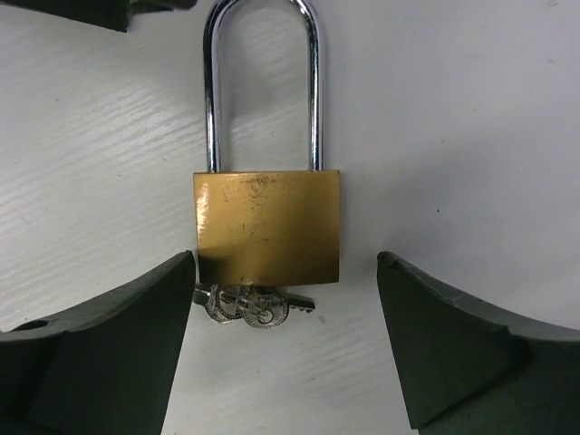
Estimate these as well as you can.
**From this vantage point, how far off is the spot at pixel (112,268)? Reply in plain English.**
The range from the camera to the spot at pixel (112,268) is 15.7 centimeters.

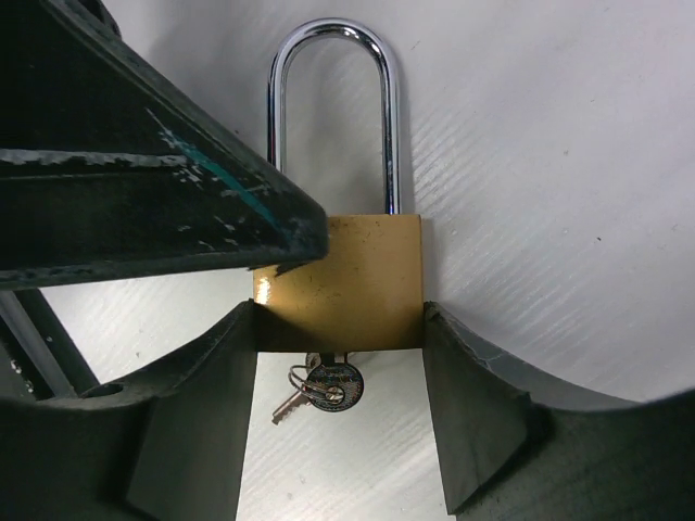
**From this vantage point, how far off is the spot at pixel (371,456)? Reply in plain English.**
The range from the camera to the spot at pixel (371,456) is 16.5 centimeters.

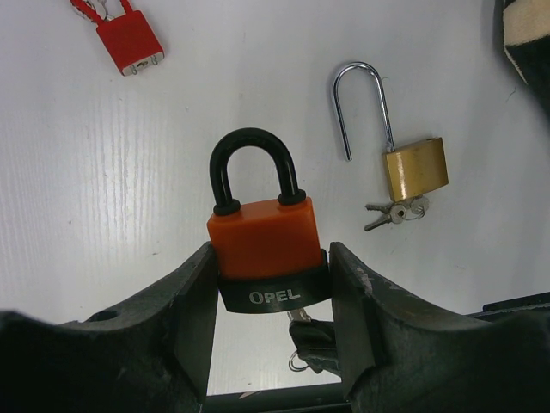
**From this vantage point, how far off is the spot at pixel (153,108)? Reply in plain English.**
The range from the camera to the spot at pixel (153,108) is 25.5 centimeters.

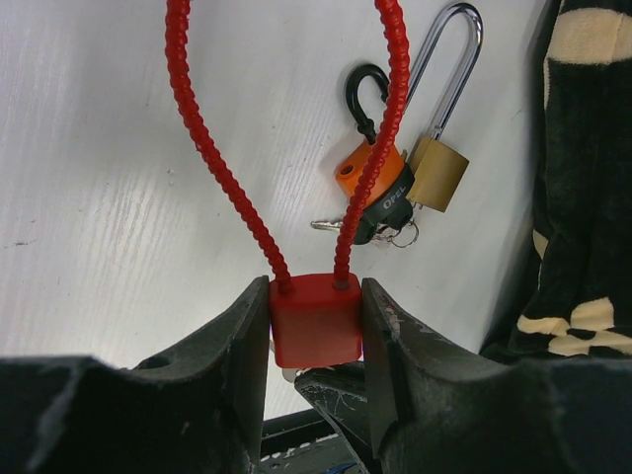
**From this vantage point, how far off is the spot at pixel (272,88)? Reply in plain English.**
The range from the camera to the spot at pixel (272,88) is 19.2 centimeters.

